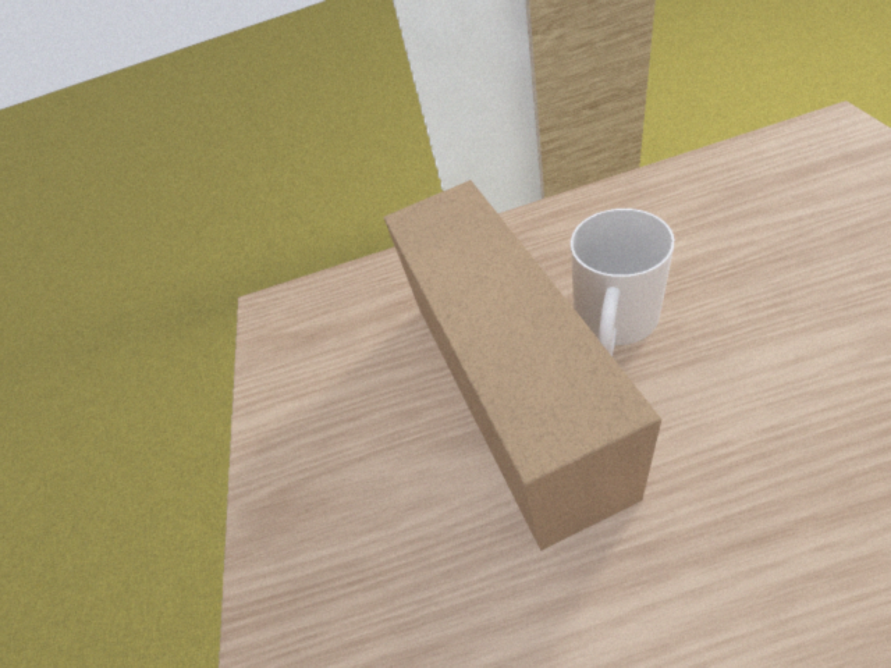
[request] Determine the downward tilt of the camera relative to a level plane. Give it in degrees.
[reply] 50
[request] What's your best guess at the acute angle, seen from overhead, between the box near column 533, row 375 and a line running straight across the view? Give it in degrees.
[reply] 68
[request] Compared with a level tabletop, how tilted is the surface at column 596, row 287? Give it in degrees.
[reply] 89
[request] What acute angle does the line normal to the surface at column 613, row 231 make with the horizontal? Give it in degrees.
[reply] 0
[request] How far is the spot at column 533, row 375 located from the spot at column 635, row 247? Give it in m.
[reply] 0.20
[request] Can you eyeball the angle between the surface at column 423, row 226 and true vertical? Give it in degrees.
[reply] 90
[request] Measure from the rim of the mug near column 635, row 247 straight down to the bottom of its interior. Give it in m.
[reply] 0.08
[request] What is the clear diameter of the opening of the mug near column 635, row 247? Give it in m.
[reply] 0.07
